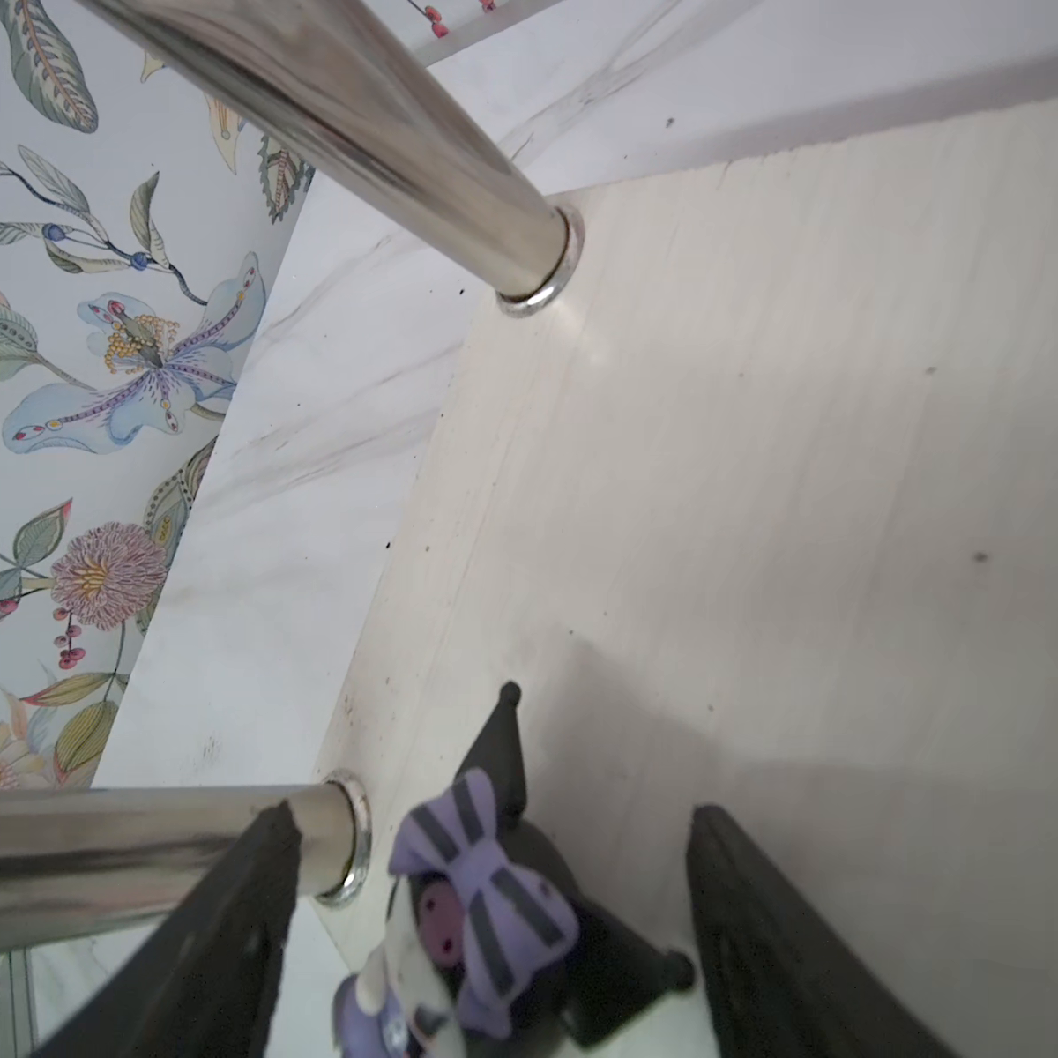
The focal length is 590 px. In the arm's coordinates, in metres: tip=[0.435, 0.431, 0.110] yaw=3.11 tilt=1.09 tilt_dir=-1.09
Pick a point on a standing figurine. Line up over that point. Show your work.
Standing figurine: at (479, 917)
Going straight down, the gripper lands at: (481, 837)
Offset right in the image ≈ 0.005 m
Offset up in the image ≈ -0.009 m
Image right, in the arm's axes = (cos(yaw), sin(yaw)) = (cos(3.11), sin(3.11)) = (-1.000, 0.032)
Image up, in the arm's axes = (-sin(yaw), cos(yaw)) = (-0.032, -1.000)
Move = offset right × image right + offset up × image up = 0.005 × (-1.000, 0.032) + (-0.009) × (-0.032, -1.000) = (-0.005, 0.009) m
Target = tip + move = (0.435, 0.431) + (-0.005, 0.009) = (0.430, 0.440) m
Length of the move = √((-0.005)² + 0.009²) = 0.010 m
Lined up already (within 0.02 m)? 0.010 < 0.02, so yes
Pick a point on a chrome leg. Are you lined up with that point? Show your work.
Chrome leg: at (29, 853)
Going straight down, the gripper lands at: (481, 837)
Offset right in the image ≈ -0.071 m
Offset up in the image ≈ -0.003 m
Image right, in the arm's axes = (cos(yaw), sin(yaw)) = (cos(3.11), sin(3.11)) = (-1.000, 0.032)
Image up, in the arm's axes = (-sin(yaw), cos(yaw)) = (-0.032, -1.000)
Move = offset right × image right + offset up × image up = -0.071 × (-1.000, 0.032) + (-0.003) × (-0.032, -1.000) = (0.071, 0.001) m
Target = tip + move = (0.435, 0.431) + (0.071, 0.001) = (0.506, 0.432) m
Length of the move = √(0.071² + 0.001²) = 0.071 m
Lined up (within 0.02 m)? 0.071 ≥ 0.02, so no
